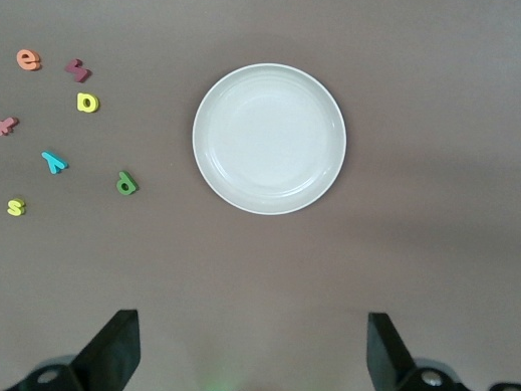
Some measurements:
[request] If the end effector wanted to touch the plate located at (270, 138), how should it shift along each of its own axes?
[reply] 0.2cm to the left, 7.3cm up, 36.7cm forward
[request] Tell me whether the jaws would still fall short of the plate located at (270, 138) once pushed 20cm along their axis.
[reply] yes
